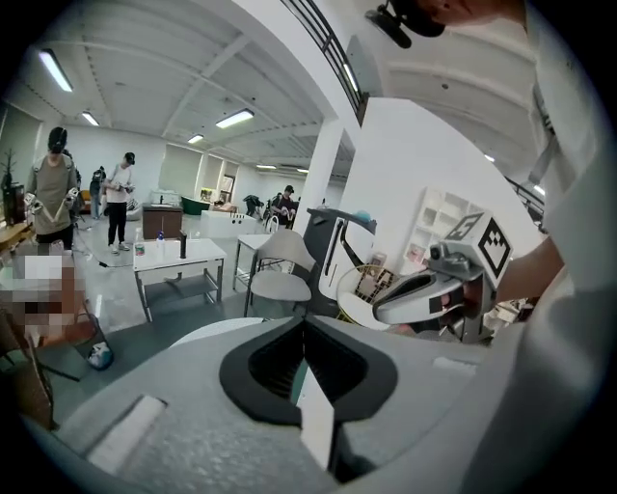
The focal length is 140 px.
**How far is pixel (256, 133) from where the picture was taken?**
Roughly 297.7 centimetres.

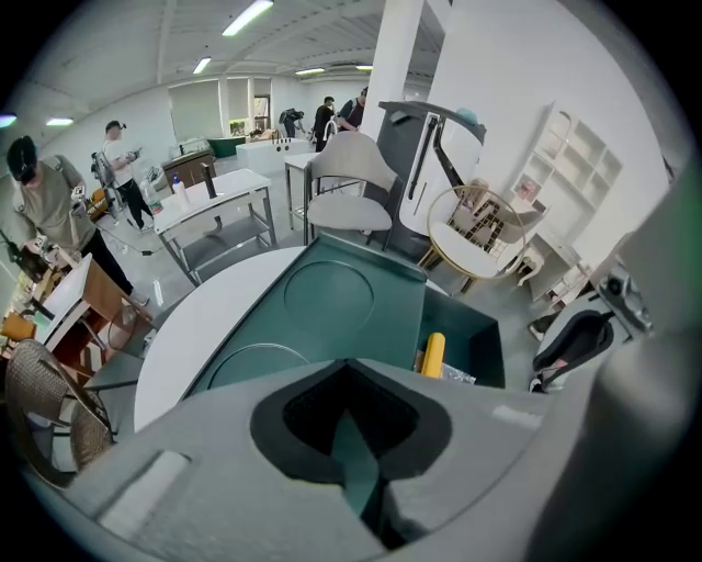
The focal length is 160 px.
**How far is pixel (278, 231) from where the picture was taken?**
Roughly 168.6 centimetres.

